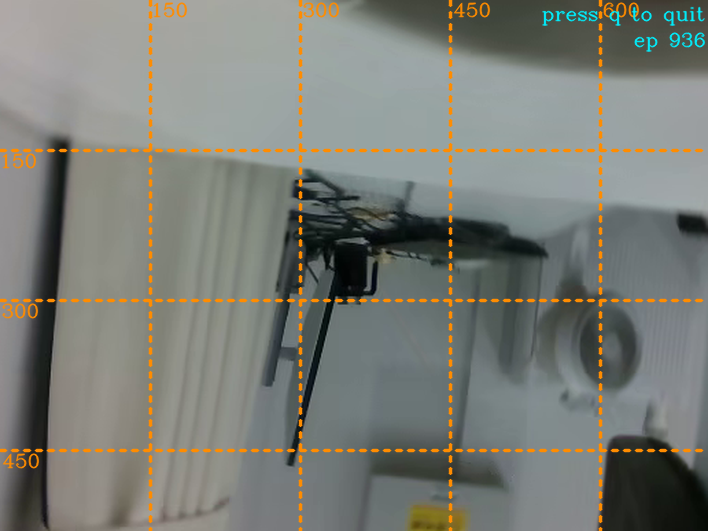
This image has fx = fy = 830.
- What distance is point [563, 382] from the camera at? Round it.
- roughly 7ft
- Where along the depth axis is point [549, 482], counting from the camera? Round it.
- roughly 8ft
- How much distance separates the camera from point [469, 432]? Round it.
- roughly 8ft
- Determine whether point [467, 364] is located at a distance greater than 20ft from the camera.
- no
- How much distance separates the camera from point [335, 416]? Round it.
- roughly 8ft
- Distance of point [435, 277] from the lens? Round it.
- roughly 8ft
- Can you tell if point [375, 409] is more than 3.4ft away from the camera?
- yes
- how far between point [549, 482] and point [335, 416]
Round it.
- roughly 2ft
